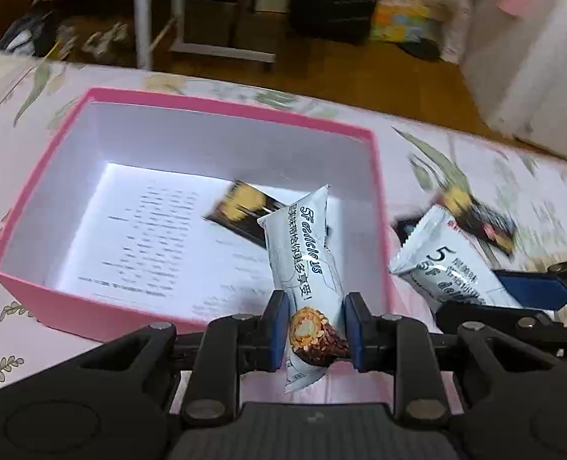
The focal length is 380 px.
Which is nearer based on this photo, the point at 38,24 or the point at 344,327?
the point at 344,327

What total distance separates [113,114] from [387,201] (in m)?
0.338

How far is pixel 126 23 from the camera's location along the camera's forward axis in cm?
129.9

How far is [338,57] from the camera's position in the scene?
1.433 metres

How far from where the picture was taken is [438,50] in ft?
5.290

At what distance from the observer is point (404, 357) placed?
0.266 ft

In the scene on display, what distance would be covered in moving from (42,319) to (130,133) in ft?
0.700

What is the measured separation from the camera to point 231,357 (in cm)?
8.3

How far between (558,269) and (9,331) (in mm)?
452

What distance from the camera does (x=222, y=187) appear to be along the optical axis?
1.384 ft

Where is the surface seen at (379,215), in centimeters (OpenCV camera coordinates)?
(8.0, -1.2, 30.6)

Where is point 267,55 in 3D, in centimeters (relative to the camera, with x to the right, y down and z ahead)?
(-6.5, -63.4, 126.0)

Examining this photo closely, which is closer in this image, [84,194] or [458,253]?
[458,253]

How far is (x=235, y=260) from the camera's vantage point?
378mm

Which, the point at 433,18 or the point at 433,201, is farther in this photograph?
the point at 433,18

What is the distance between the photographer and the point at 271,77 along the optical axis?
1272 mm

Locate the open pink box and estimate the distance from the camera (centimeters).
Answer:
(31, 183), 27.0 centimeters

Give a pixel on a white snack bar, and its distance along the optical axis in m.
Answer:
[305,269], 0.152 m

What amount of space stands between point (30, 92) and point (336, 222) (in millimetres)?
540
